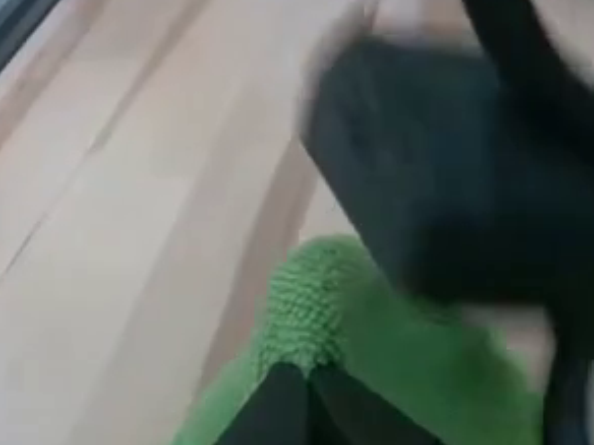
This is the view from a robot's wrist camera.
between the point at column 165, row 269 and the point at column 519, row 273 which is further from camera
the point at column 165, row 269
Give me the range from the camera to the point at column 424, row 94.
around 0.076 m
From the viewpoint of this shot, is the point at column 369, row 202 under 0.04 m away?
no
What's the distance from my viewpoint to the point at column 367, row 163?
around 0.082 m
What's the straight distance from the point at column 424, row 94 over to the point at column 165, row 269?
around 0.164 m
How far into the scene is the point at column 411, row 399, counting from the camera?
around 0.154 m
camera to the point at column 391, row 84 distance pls
around 0.080 m
Can you estimate how far the point at column 519, row 273 is from the point at column 391, row 84?
around 0.026 m
